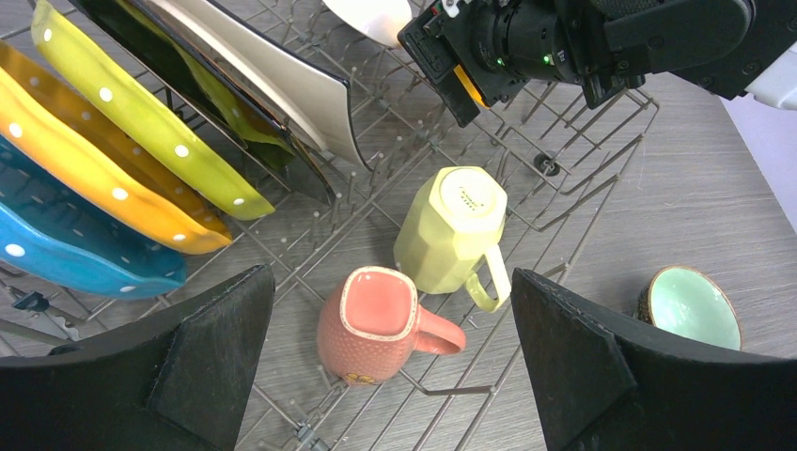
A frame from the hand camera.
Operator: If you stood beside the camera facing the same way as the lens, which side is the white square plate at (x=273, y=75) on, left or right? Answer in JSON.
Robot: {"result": "left"}
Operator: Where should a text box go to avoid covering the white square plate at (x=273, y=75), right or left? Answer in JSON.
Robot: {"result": "right"}
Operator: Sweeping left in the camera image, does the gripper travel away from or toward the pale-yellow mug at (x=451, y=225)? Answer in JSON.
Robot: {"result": "away from"}
